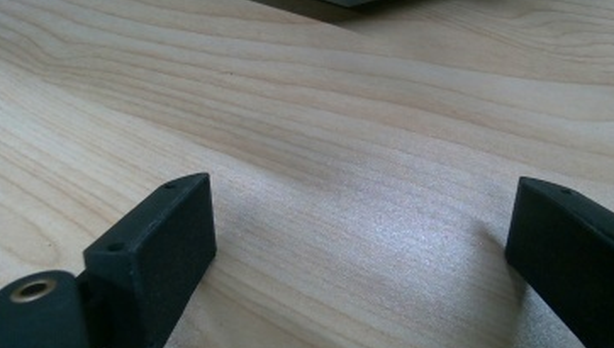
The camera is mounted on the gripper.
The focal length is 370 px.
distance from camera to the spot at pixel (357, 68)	18cm
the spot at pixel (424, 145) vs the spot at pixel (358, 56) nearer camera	the spot at pixel (424, 145)
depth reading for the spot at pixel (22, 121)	17cm
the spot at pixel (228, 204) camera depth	14cm
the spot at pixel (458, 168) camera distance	15cm
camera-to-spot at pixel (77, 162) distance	16cm
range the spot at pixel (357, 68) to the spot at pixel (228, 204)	9cm
